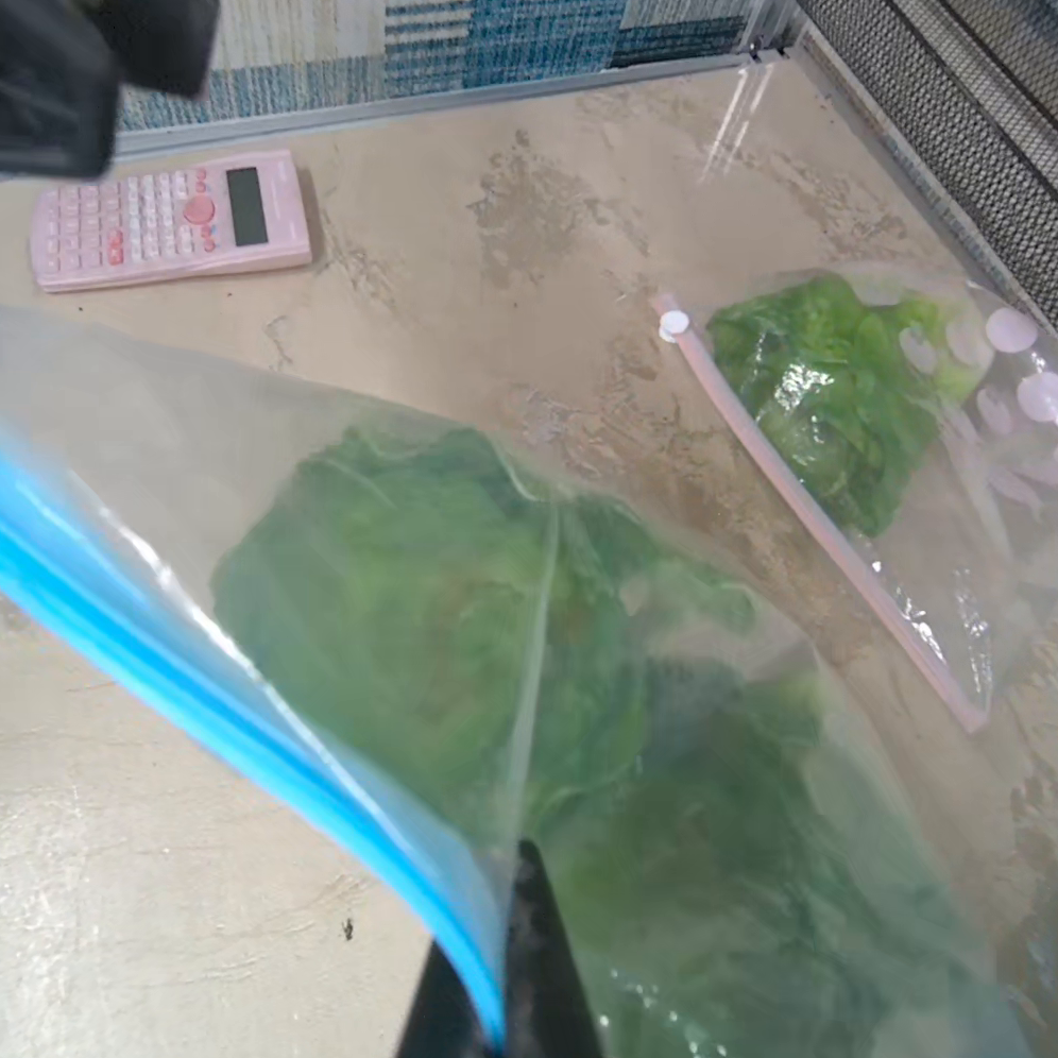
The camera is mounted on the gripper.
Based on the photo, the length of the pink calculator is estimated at 16 centimeters.
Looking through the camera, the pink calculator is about 43 centimeters away.
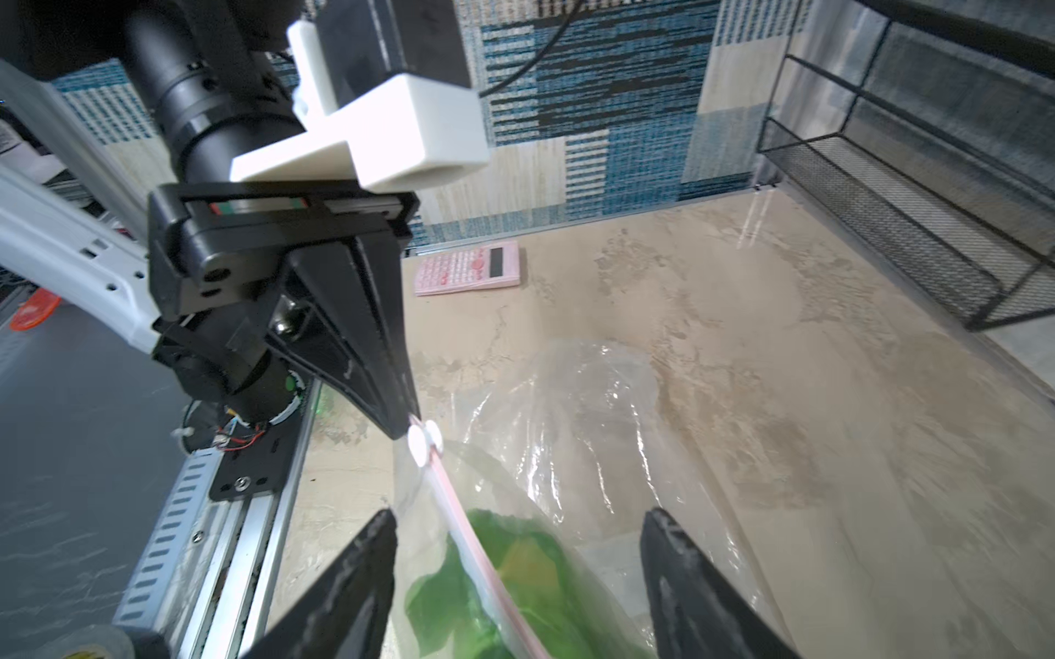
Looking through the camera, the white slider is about 15 centimeters away.
